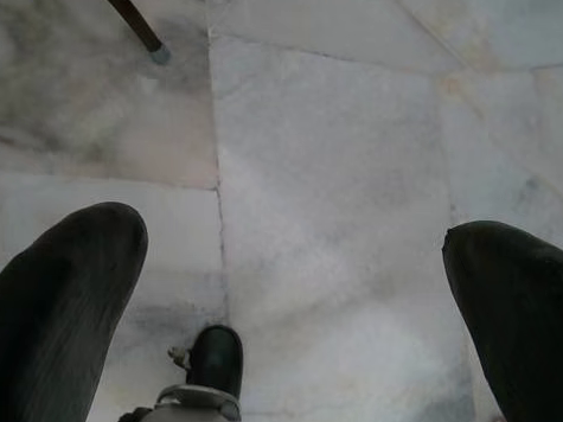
What's the distance to the surface at 206,58 from the camera position, in centimetres?
67.6 centimetres.
Looking at this photo, what's the depth of the surface at 409,216, in centimetres?
67.1 centimetres.
What distance separates the surface at 313,18 from the camera, in centimetres?
69.3 centimetres.
In this picture, how far from the camera is the surface at 389,44, in centimetres?
69.5 centimetres.
Depth ordering question: the surface at 112,262 in front of the surface at 439,176 relative to the camera? Answer yes or no.
Yes.
